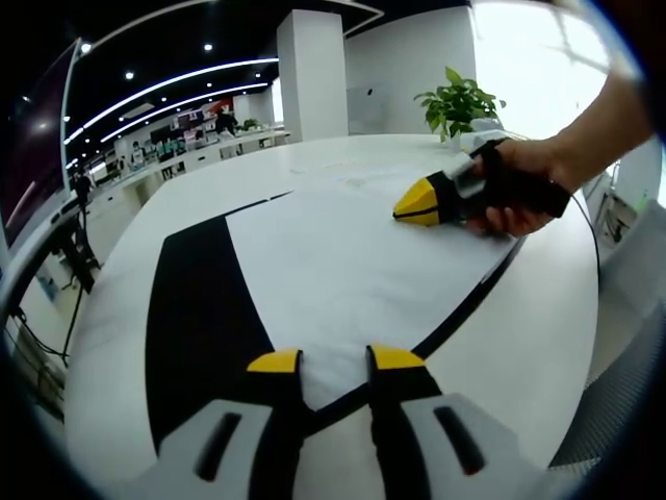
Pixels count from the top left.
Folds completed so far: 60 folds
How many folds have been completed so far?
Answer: 60 folds
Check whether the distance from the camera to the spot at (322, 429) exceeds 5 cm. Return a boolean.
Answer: True
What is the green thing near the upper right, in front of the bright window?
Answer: A leafy plant
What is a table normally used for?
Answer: Working at or putting things on
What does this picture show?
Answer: A fisheye view of an office where a hand holds a yellow-tipped gripper device over a white table with a white sheet and a black item on it, with another gripper's jaws in the foreground.
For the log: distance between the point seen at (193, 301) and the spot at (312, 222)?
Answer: Approx. 15.7 cm.
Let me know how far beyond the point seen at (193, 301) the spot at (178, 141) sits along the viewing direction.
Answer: Approx. 330.8 cm.
